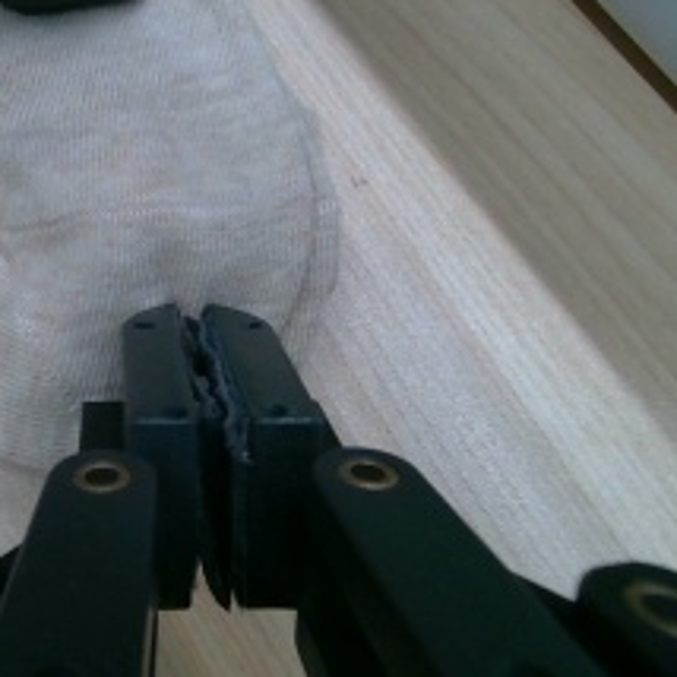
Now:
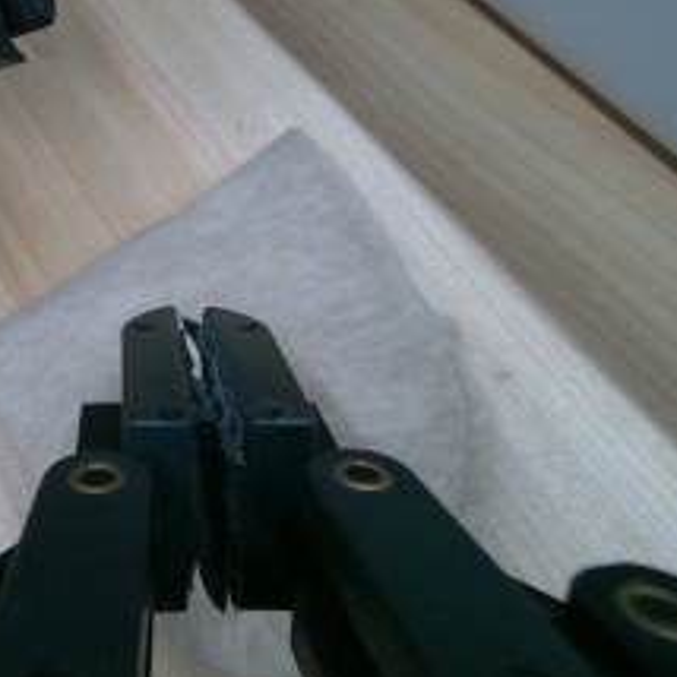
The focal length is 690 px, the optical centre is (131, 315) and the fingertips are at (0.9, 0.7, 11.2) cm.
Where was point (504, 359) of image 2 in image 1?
[361, 163]
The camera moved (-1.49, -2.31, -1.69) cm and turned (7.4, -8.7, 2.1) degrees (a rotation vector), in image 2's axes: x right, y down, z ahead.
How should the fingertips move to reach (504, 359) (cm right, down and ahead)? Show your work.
Same point in image 1: (361, 163)
Lens distortion: small
Without the rotation = (361, 163) rotated by (-7.4, 8.7, -2.1) degrees = (474, 237)
Shift in y = 237 - 359 = -122 px
Pixels from centre = 237 - 315 = -78 px
Depth = (focal length * move down - pixels from centre * move ahead) / shift = (690 * (-2.31) - (-78) * (-1.69)) / (-122) = (-1593.9 - 131.82) / (-122) = -1725.72 / (-122) = 14.1 cm
Right of the camera = (x - centre x) * depth / focal length = (504 - 131) * 14.1 / 690 = 7.6 cm
Down from the camera = (y - centre y) * depth / focal length = (359 - 315) * 14.1 / 690 = 0.9 cm
From the fingertips = (right, down, depth) - fingertips = (7.6, 0.9, 14.1) - (0.9, 0.7, 11.2) = (6.7, 0.2, 2.9) cm
Is that point where the fingertips would close? no
